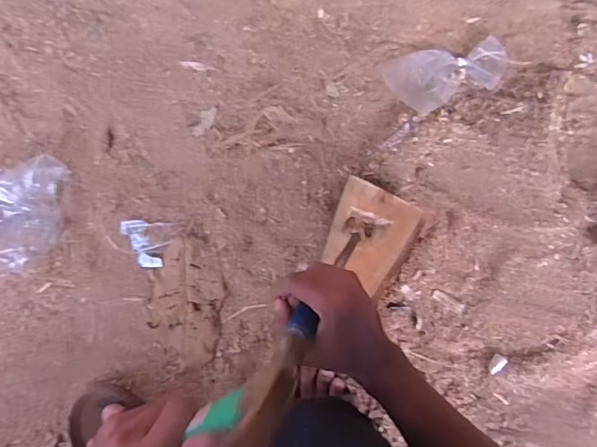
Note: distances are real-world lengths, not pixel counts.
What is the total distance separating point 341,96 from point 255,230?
218 mm

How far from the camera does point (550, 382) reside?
58.2cm

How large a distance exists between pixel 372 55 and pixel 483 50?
0.16 m

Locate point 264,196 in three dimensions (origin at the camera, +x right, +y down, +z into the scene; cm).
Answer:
(-4.5, -3.6, 60.7)

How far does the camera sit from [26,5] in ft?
1.97

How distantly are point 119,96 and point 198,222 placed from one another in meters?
0.20

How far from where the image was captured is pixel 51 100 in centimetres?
58.9

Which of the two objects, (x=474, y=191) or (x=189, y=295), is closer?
(x=189, y=295)

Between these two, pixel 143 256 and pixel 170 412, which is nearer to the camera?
pixel 170 412

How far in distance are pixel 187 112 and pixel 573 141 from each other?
21.61 inches

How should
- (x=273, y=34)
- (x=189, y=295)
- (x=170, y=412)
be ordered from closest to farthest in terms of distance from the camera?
(x=170, y=412)
(x=189, y=295)
(x=273, y=34)

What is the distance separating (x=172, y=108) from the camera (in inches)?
23.89

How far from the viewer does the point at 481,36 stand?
66.0cm

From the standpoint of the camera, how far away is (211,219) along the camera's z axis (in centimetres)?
59.2

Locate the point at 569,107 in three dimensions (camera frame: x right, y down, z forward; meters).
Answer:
(0.390, -0.166, 0.661)

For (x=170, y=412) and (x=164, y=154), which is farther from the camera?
(x=164, y=154)

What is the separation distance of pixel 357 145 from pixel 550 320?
1.109 feet

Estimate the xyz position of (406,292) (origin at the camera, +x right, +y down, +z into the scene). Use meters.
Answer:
(0.137, 0.088, 0.586)

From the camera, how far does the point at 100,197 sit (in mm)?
583

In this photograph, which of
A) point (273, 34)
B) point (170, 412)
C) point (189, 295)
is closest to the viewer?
point (170, 412)

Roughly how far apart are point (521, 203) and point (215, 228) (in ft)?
1.34

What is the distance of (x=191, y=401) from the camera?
12.81 inches

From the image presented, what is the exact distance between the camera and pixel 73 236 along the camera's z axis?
569 millimetres
